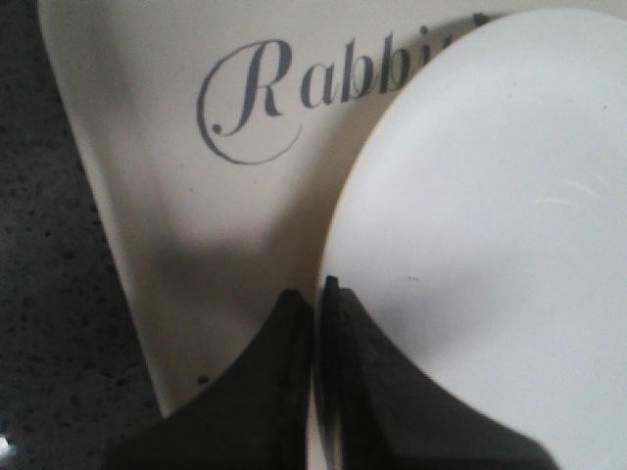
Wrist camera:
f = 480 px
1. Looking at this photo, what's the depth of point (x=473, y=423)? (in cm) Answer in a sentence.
From the lens, point (x=473, y=423) is about 6.5 centimetres away.
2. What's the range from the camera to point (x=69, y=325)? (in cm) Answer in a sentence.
The z-distance from the camera to point (x=69, y=325) is 11.4 centimetres.
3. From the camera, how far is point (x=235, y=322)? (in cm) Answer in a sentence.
Measured from the camera, point (x=235, y=322) is 12.8 centimetres away.
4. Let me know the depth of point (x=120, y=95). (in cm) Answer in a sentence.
In camera coordinates, point (x=120, y=95) has a depth of 11.9 centimetres.
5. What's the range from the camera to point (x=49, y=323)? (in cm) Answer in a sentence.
Seen from the camera, point (x=49, y=323) lies at a depth of 11.3 centimetres.
